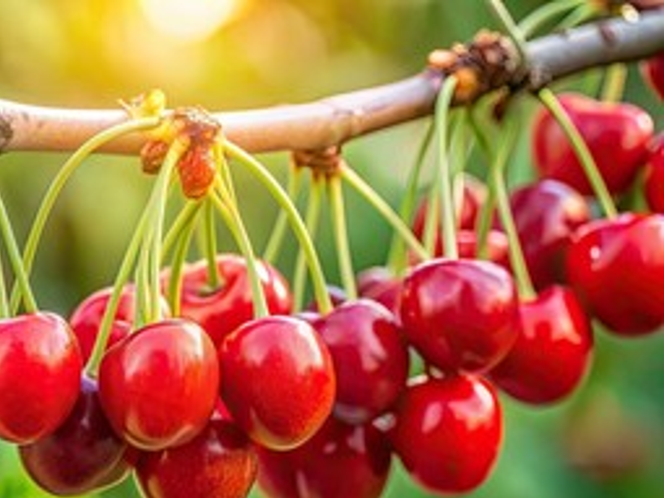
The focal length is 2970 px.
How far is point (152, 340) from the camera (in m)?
0.528
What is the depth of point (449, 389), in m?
0.585
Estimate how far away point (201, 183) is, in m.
0.553
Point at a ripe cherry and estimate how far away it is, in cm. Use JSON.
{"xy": [19, 376], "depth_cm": 51.8}
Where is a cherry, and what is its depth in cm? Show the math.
Location: (329, 470)
Endpoints: (261, 488), (389, 457)
Size in the image = sqrt((389 - 261)^2 + (488 - 457)^2) = 132 px
Actual size ≈ 2.6 cm
Distance from the camera = focal length * actual size / size in the image = 2970 * 2.6 / 132 = 58.5 cm
